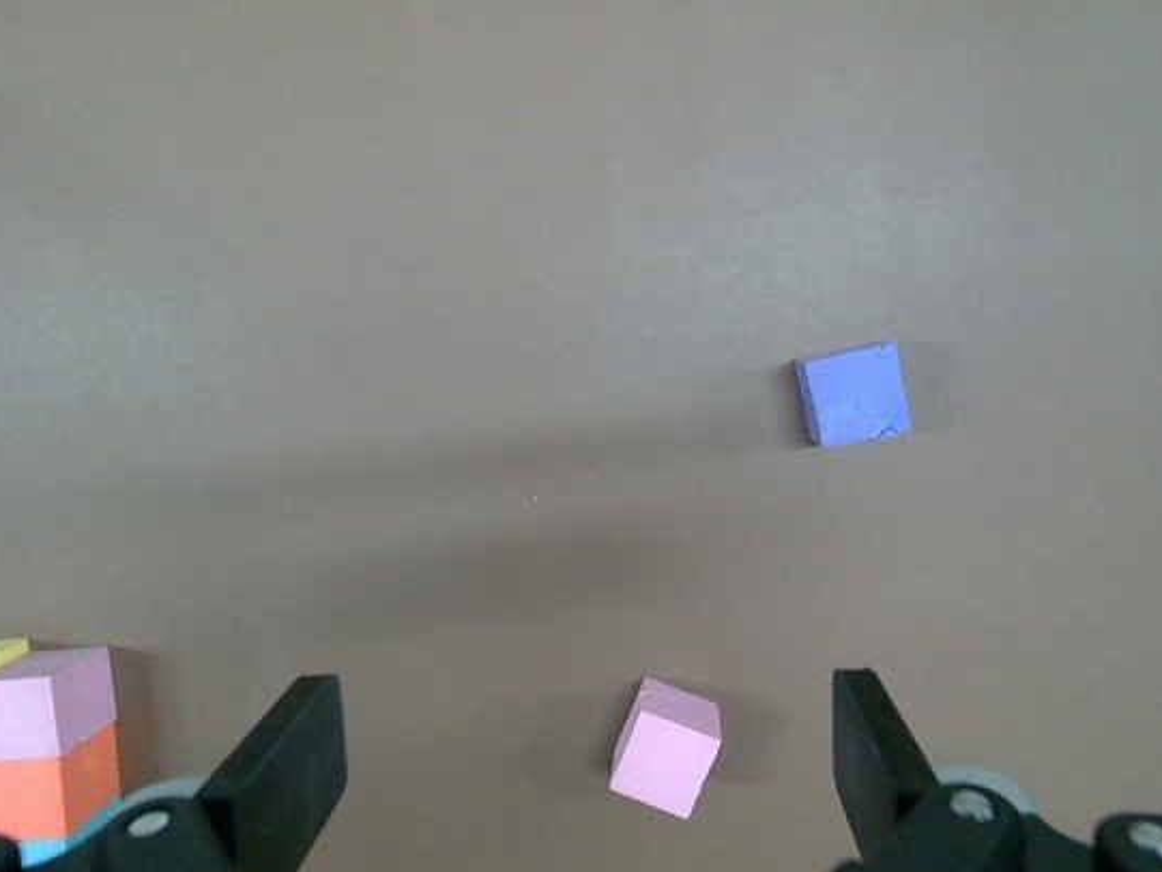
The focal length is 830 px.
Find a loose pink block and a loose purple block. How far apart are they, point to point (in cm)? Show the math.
Loose pink block: pixel (666, 744), depth ≈ 56.4 cm
Loose purple block: pixel (855, 394), depth ≈ 54.5 cm
Offset in the image plane ≈ 26.9 cm
Depth offset = 56.4 − 54.5 = 1.9 cm
Straight-line distance = √(offset in the image plane² + depth offset²) = √(26.9² + 1.9²) = 27.0 cm
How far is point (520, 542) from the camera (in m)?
0.623
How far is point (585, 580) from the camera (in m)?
0.622
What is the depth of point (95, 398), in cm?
63.3
